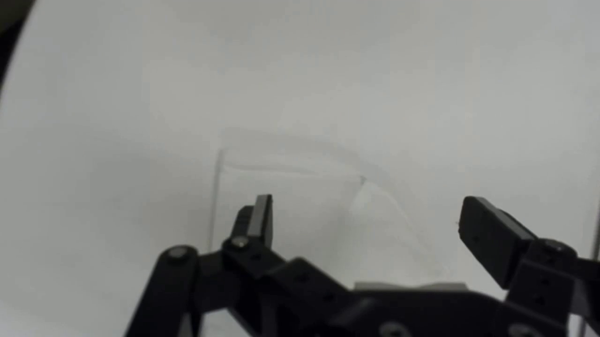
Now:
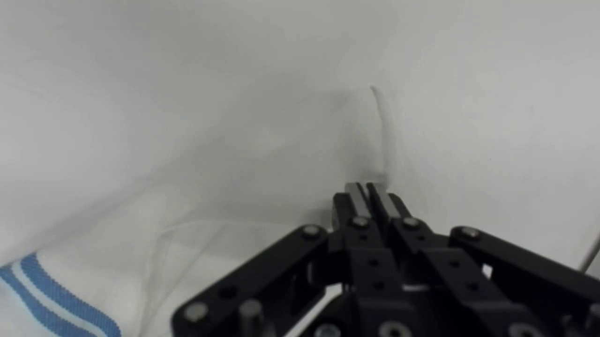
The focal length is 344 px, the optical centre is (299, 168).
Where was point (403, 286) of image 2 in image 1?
on the gripper
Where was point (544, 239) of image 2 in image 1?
hidden
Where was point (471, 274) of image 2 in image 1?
on the gripper
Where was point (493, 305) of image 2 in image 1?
on the gripper
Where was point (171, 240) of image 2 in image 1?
hidden
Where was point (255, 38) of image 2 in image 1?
[298, 137]
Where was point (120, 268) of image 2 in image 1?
out of view
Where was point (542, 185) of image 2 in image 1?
[540, 199]
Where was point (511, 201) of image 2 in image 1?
[520, 218]
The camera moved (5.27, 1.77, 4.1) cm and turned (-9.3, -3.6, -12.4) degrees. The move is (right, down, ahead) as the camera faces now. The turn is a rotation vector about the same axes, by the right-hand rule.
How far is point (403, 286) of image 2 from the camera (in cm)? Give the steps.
In image 1: it moves with the camera, so can't triangulate
Depth by eye ~ 9.0 cm
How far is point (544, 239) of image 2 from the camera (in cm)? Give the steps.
In image 1: hidden, so can't triangulate
Depth by eye ~ 37.6 cm
